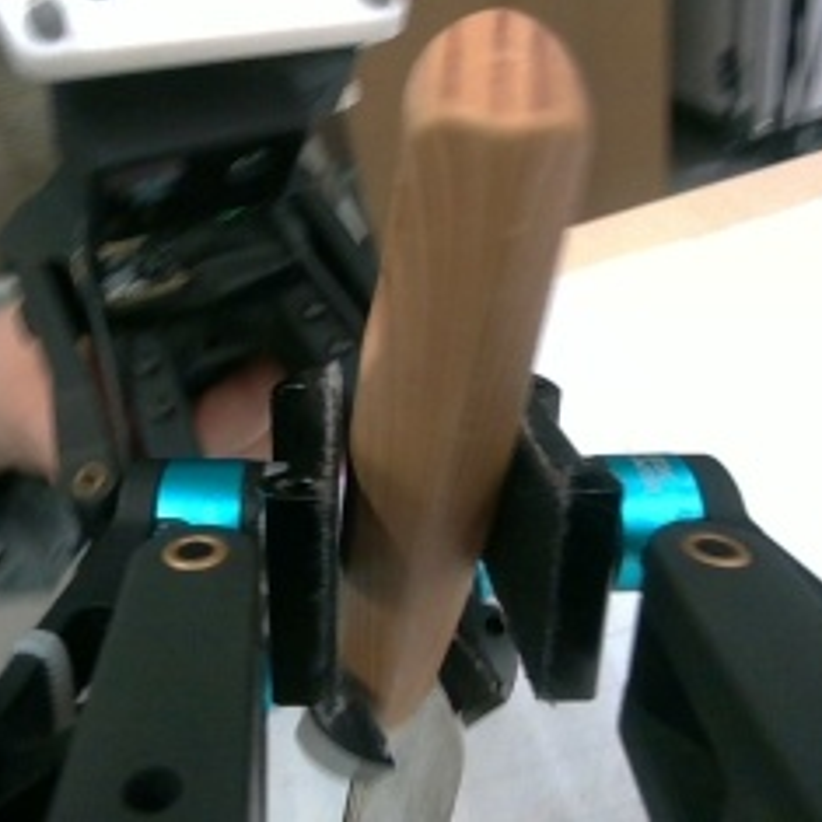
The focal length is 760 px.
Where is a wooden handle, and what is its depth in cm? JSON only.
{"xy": [494, 134], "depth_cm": 6.5}
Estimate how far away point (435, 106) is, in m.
0.066
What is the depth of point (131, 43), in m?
0.131
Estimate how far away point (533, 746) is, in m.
0.257
